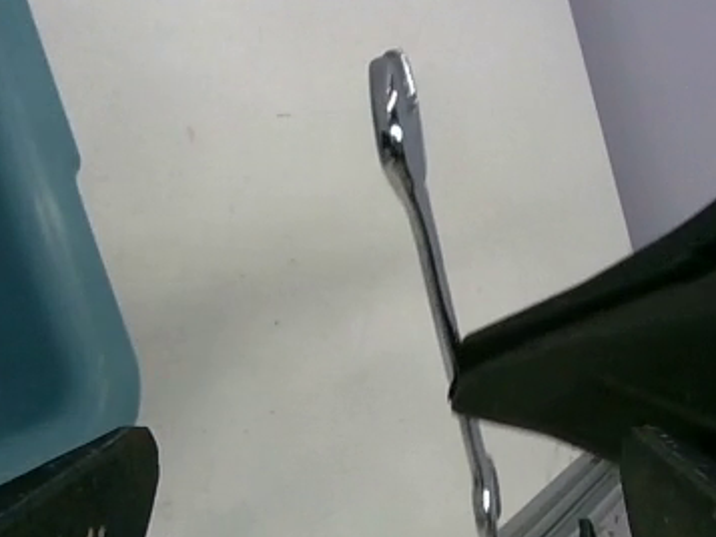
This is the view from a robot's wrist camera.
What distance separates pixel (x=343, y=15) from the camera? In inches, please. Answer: 18.6 inches.
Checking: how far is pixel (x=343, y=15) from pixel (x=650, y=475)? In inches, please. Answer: 15.5 inches.
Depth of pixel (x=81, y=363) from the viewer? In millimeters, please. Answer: 211 millimeters.
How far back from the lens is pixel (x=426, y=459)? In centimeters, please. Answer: 44.3 centimeters.
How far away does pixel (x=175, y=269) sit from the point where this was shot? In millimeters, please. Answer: 348 millimeters.
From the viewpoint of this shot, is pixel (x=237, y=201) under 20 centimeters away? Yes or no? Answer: No.
